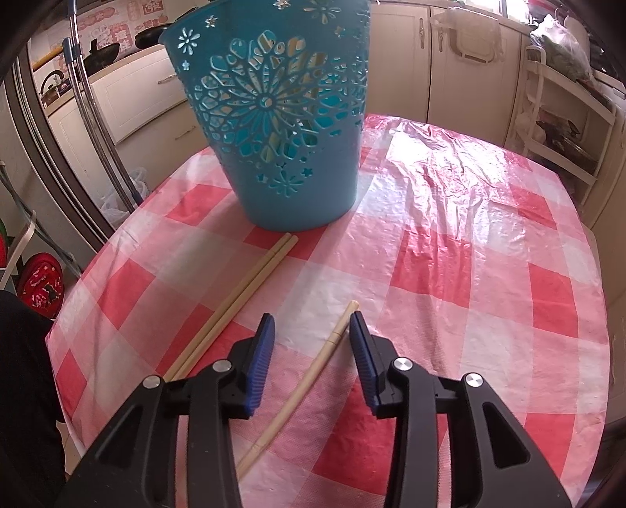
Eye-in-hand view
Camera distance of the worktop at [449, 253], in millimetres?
148

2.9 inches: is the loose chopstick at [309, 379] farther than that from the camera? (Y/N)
Y.

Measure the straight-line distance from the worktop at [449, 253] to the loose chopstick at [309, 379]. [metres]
0.123

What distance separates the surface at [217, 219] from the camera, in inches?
7.8

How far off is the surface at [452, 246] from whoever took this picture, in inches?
6.0

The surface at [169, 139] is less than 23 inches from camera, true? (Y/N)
N.

